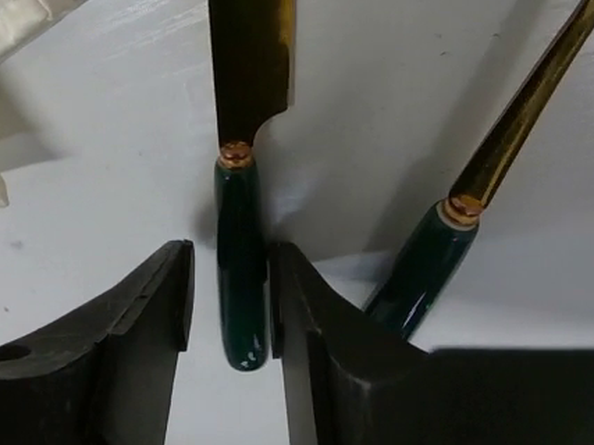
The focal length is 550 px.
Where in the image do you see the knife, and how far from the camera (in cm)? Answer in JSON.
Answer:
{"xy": [245, 24], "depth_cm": 10.6}

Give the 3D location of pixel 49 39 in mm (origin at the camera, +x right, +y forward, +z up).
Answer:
(-57, 118, 42)

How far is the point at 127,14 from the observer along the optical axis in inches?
4.33

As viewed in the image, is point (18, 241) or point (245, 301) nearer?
point (245, 301)

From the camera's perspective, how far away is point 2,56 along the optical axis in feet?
0.37

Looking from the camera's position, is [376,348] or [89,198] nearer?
[376,348]

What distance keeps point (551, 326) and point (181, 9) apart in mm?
119

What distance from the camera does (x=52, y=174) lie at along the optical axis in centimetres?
14.9

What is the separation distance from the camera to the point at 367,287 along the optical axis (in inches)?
5.96

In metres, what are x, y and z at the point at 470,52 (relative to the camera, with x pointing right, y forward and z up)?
(0.032, 0.102, 0.032)

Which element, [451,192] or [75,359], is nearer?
[75,359]

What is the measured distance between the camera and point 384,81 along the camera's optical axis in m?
0.11

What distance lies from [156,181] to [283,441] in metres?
0.14

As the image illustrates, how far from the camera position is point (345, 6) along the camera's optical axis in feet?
0.33

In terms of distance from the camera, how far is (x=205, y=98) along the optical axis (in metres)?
0.12

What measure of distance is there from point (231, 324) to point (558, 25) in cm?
10.8

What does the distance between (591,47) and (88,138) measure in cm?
11.3

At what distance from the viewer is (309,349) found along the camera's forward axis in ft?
0.27
